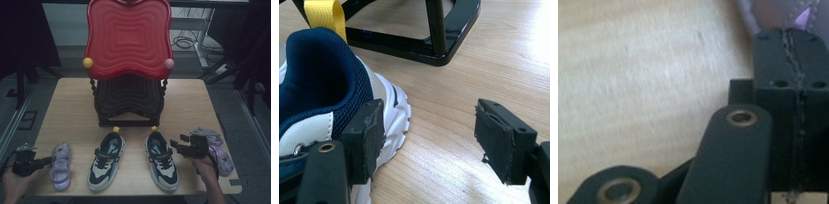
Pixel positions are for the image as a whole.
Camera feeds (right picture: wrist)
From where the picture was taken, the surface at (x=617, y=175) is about 67 millimetres away.
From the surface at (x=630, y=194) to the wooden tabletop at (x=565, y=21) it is 76 millimetres.
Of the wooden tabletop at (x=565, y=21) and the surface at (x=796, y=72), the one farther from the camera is the wooden tabletop at (x=565, y=21).
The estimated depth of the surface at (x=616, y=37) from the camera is 123 millimetres.
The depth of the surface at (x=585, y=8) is 124 millimetres.
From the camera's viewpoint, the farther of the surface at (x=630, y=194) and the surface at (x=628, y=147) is the surface at (x=628, y=147).
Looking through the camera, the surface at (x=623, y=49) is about 122 millimetres away.
